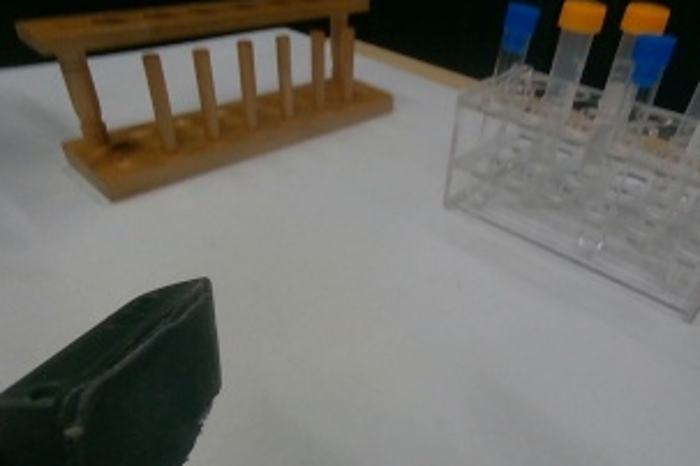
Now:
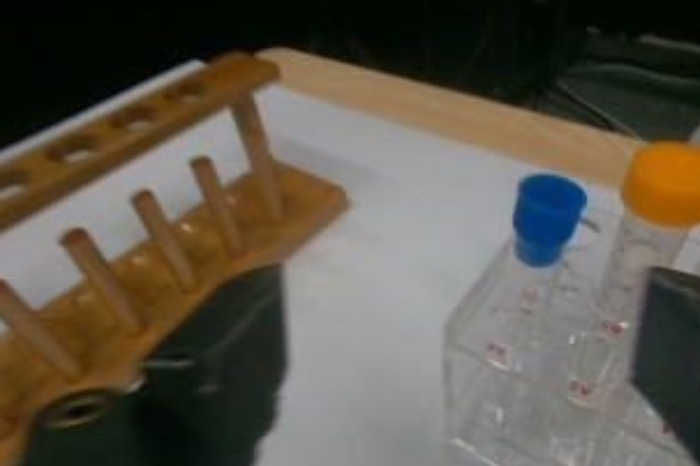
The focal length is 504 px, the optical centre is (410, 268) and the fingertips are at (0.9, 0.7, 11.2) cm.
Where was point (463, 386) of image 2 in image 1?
[466, 145]
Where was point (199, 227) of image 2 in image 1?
[302, 95]
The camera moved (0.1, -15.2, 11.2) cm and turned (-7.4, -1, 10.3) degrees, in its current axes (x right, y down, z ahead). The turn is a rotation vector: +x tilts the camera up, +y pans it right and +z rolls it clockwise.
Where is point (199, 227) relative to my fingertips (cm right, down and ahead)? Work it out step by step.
In image 1: (302, 95)
Lens distortion: small
Corrected for the turn = (302, 95) rotated by (7.4, 1, -10.3) degrees = (269, 43)
Shift in y = 43 − 227 = -184 px
Pixels from centre = 43 − 268 = -225 px
Depth = (focal length × move down − pixels from centre × move ahead) / shift = (504 × (-15.2) − (-225) × 11.2) / (-184) = (-7660.8 − (-2520)) / (-184) = -5140.8 / (-184) = 27.9 cm
Right of the camera = (x − centre x) × depth / focal length = (199 − 410) × 27.9 / 504 = -11.7 cm
Down from the camera = (y − centre y) × depth / focal length = (227 − 268) × 27.9 / 504 = -2.3 cm
From the fingertips = (right, down, depth) − fingertips = (-11.7, -2.3, 27.9) − (0.9, 0.7, 11.2) = (-12.6, -3.0, 16.7) cm
Between the fingers? no
